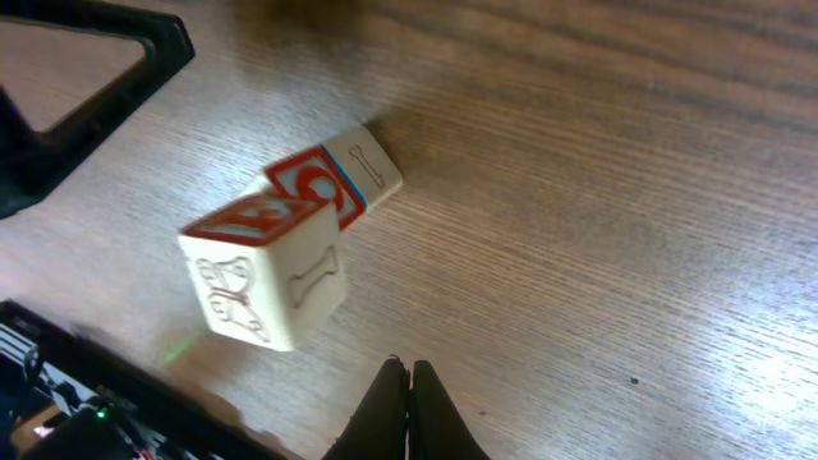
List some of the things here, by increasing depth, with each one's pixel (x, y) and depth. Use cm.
1. white and red box: [266, 270]; 10.4 cm
2. white and red box: [350, 169]; 15.4 cm

